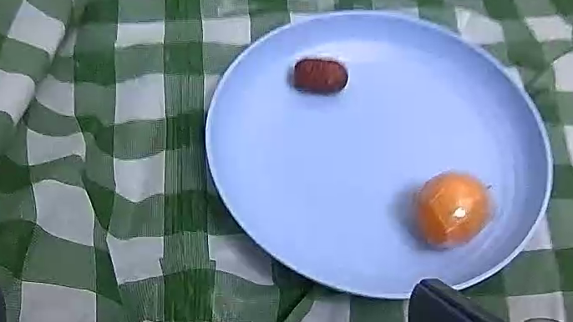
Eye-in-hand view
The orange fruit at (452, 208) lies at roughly 290 mm from the camera.
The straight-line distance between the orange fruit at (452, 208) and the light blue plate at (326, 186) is 72 mm.
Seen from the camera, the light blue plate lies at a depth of 334 mm.
